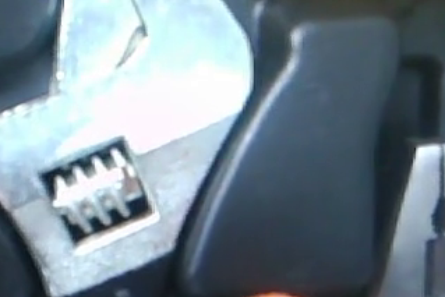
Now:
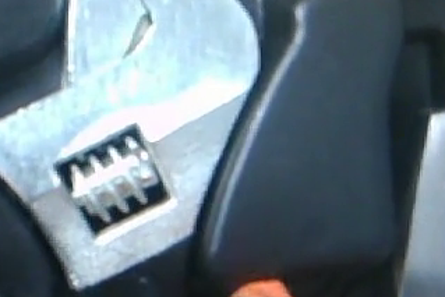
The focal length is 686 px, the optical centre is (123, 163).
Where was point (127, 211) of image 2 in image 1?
[108, 223]
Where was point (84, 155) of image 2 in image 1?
[68, 164]
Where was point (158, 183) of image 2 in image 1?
[141, 197]
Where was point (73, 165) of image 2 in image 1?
[57, 174]
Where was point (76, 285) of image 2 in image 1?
[53, 293]
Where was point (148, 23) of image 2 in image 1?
[142, 35]
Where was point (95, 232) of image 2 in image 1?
[75, 242]
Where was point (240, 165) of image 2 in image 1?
[225, 185]
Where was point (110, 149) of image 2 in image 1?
[95, 160]
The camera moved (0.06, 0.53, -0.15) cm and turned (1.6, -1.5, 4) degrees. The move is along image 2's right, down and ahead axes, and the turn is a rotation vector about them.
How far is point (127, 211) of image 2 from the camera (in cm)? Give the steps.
In image 1: (108, 223)
Lens distortion: small
With the camera's turn undone = (108, 223) rotated by (-1.6, 1.5, -4) degrees = (131, 243)
Shift in y = 243 - 211 = 32 px
Pixels from centre = 243 - 163 = 80 px
Depth = (focal length * move down - pixels from centre * move ahead) / shift = (686 * 0.53 - 80 * (-0.15)) / 32 = (363.58 - (-12)) / 32 = 375.58 / 32 = 11.7 cm
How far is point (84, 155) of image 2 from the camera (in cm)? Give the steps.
In image 1: (68, 164)
Lens distortion: small
With the camera's turn undone = (68, 164) rotated by (-1.6, 1.5, -4) degrees = (87, 186)
Shift in y = 186 - 155 = 31 px
Pixels from centre = 186 - 163 = 23 px
Depth = (focal length * move down - pixels from centre * move ahead) / shift = (686 * 0.53 - 23 * (-0.15)) / 31 = (363.58 - (-3.45)) / 31 = 367.03 / 31 = 11.8 cm
